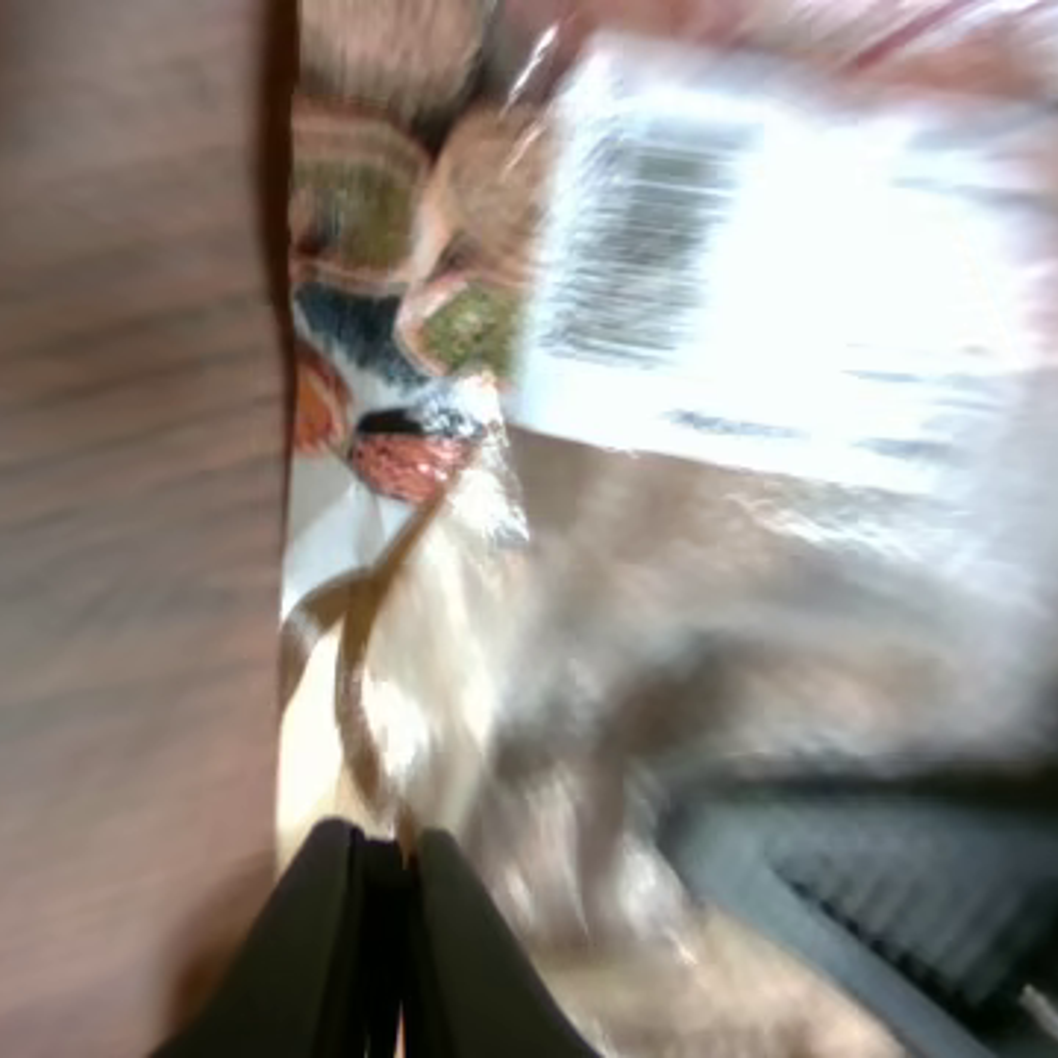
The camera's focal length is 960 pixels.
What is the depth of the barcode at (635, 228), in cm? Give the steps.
Physical span ≈ 3.1 cm
Endpoints: (602, 362), (663, 117)
Span in the image = √((663 − 602)² + (362 − 117)²) = 252 px
Distance from the camera = focal length × physical span ÷ span in the image = 960 × 3.1 ÷ 252 = 11.8 cm
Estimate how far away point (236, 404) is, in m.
0.114
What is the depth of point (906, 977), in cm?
14.7
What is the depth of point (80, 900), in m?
0.142
